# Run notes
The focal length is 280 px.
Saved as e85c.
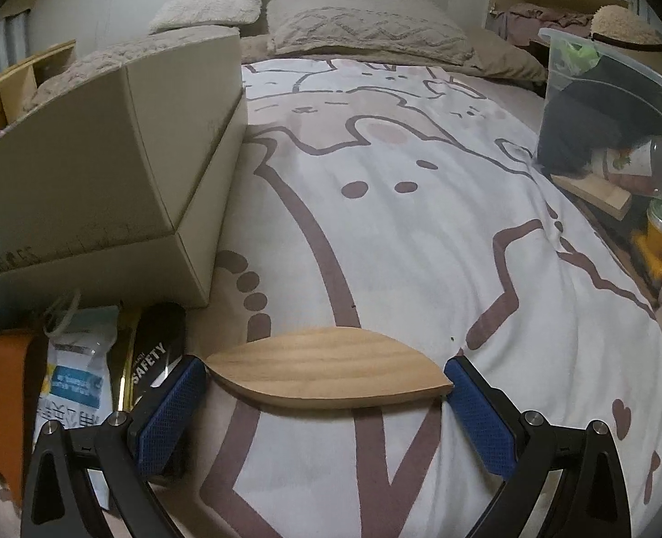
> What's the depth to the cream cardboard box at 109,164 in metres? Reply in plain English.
From the lens, the cream cardboard box at 109,164 is about 0.07 meters away.
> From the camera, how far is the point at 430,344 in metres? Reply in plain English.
The point at 430,344 sits 0.12 meters from the camera.
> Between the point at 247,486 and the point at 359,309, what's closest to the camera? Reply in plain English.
Of the point at 247,486 and the point at 359,309, the one in front from the camera's view is the point at 247,486.
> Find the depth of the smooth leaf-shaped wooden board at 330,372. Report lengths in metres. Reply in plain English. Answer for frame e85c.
Judging by eye, the smooth leaf-shaped wooden board at 330,372 is 0.10 meters from the camera.
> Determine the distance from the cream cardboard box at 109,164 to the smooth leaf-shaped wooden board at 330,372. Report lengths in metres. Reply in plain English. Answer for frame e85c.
Measured in 3D, the distance from the cream cardboard box at 109,164 to the smooth leaf-shaped wooden board at 330,372 is 0.11 meters.
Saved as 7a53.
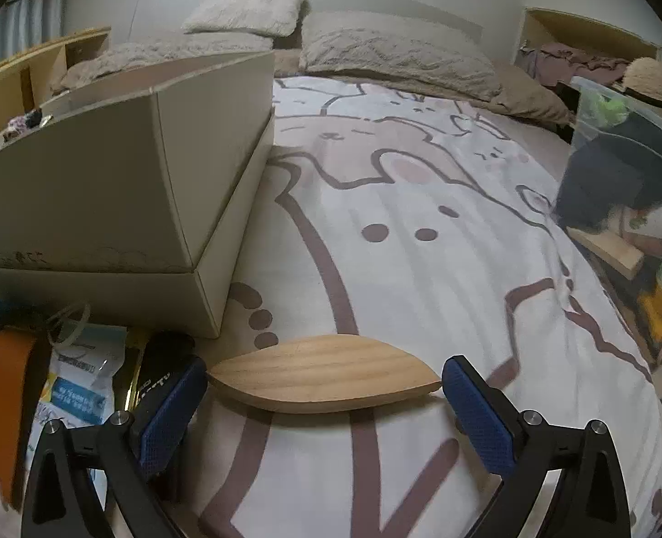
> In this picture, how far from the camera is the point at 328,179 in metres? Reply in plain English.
The point at 328,179 is at a depth of 0.25 meters.
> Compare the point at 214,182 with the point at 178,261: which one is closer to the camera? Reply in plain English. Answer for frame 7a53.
Looking at the point at 214,182 and the point at 178,261, the camera sits closer to the point at 178,261.
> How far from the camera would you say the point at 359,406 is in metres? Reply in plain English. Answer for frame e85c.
The distance from the camera to the point at 359,406 is 0.10 meters.
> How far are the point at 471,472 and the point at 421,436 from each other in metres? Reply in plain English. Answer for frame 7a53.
The straight-line distance between the point at 471,472 and the point at 421,436 is 0.03 meters.
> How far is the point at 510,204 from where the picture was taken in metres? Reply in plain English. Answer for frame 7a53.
The point at 510,204 has a depth from the camera of 0.27 meters.
